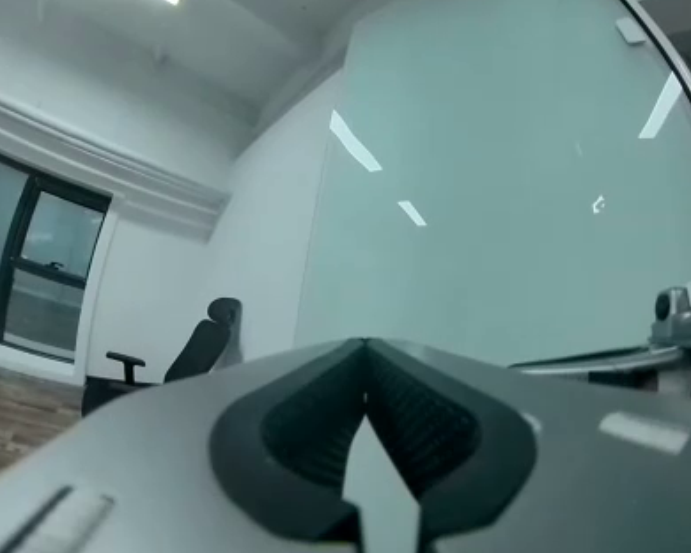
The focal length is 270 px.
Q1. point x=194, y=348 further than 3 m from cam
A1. No

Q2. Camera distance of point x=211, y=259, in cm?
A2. 238.2 cm

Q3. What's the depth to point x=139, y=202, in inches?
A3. 85.6 in

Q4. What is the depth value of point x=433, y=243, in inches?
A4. 18.8 in

